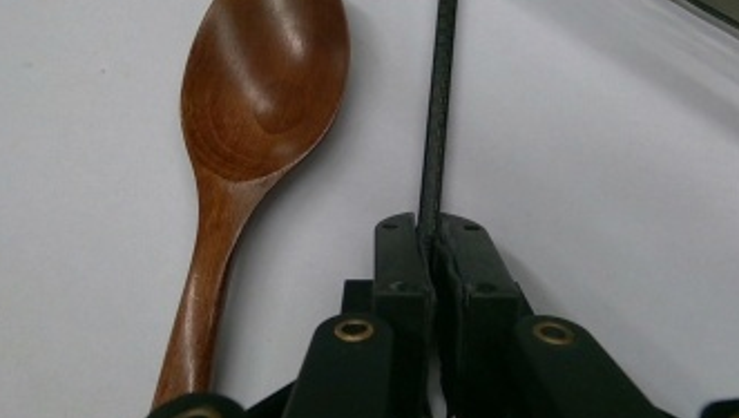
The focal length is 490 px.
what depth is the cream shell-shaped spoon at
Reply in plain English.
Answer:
This photo doesn't show any cream shell-shaped spoon.
In this picture, how far from the camera is the wooden spoon? Reply in plain English.
Answer:
The wooden spoon has a depth from the camera of 11.8 cm.
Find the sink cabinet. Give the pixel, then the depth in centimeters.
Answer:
I'd need a view that shows the sink cabinet, and this one doesn't.
